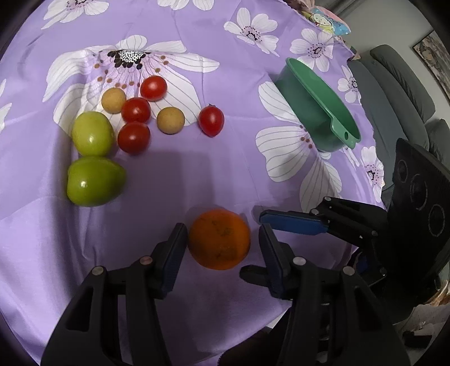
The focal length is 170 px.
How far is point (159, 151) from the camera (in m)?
0.141
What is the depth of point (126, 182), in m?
0.117
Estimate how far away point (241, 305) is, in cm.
11.3
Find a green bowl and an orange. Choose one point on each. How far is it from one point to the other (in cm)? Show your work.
Green bowl: pixel (318, 104), depth ≈ 19.3 cm
Orange: pixel (219, 239), depth ≈ 9.9 cm
Offset across the image ≈ 19.2 cm
Depth offset = 19.3 − 9.9 = 9.4 cm
Total distance = √(offset across the image² + depth offset²) = √(19.2² + 9.4²) = 21.4 cm
